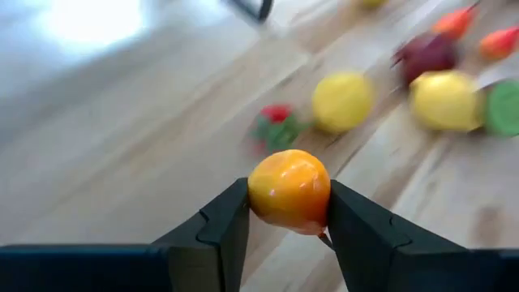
Now determine: the round yellow toy lemon at pixel (342, 100) or the glossy orange toy fruit at pixel (289, 188), which is farther from the camera?
=> The round yellow toy lemon
In this image, is the glossy orange toy fruit at pixel (289, 188) narrower than 1.5 centimetres? Reply YES or NO.
=> NO
